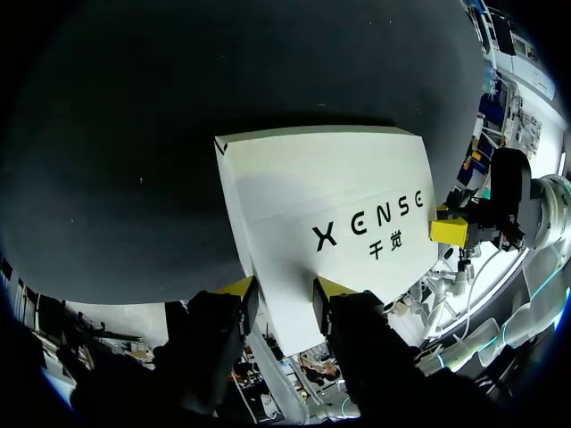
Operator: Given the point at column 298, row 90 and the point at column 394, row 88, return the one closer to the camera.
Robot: point at column 298, row 90
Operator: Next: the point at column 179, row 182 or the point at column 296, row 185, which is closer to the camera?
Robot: point at column 296, row 185
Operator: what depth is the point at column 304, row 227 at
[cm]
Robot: 11.3
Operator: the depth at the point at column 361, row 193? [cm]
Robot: 12.4
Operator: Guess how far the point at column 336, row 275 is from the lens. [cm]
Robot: 12.2
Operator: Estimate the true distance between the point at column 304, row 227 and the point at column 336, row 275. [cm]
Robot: 4.4
